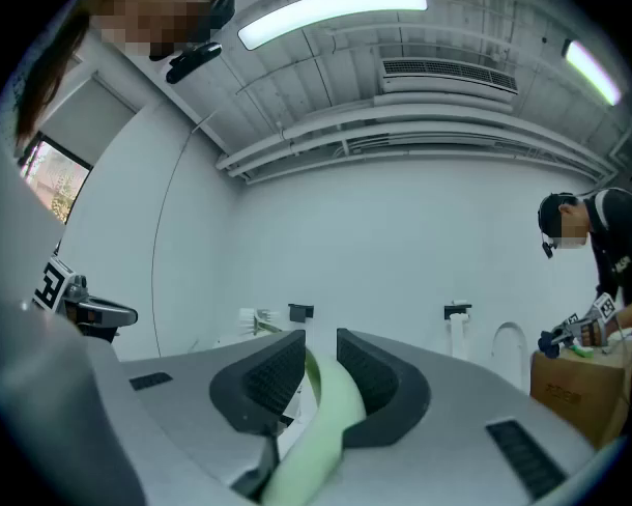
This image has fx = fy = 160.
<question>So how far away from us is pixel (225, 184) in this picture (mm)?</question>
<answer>approximately 1719 millimeters</answer>
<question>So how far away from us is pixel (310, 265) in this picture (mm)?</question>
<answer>approximately 1302 millimeters</answer>
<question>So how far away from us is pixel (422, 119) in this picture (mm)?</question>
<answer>approximately 949 millimeters</answer>
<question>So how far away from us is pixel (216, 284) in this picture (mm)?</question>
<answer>approximately 1558 millimeters</answer>
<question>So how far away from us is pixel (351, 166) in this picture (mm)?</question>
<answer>approximately 1482 millimeters</answer>
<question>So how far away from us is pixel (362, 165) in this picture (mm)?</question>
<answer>approximately 1443 millimeters</answer>
